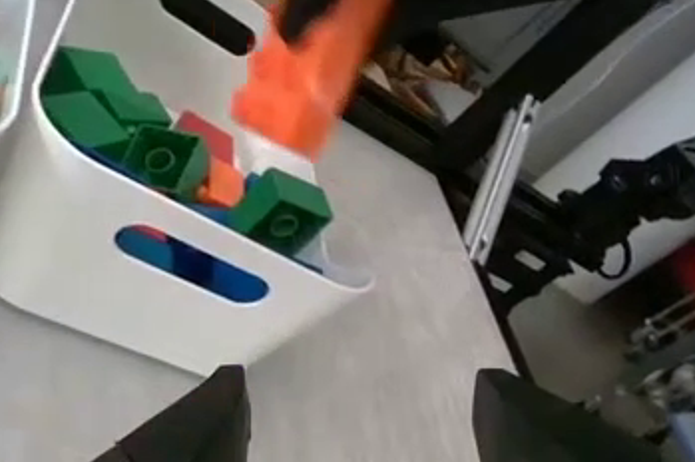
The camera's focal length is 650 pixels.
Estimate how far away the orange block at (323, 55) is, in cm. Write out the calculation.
True size ≈ 3.4 cm
Edge pixels: (267, 29), (359, 72)
Size in the image = √((359 - 267)² + (72 - 29)²) = 102 px
Depth = focal length × true size / size in the image = 650 × 3.4 / 102 = 21.7 cm
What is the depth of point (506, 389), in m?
0.094
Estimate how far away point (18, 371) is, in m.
0.225
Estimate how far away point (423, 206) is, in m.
0.546
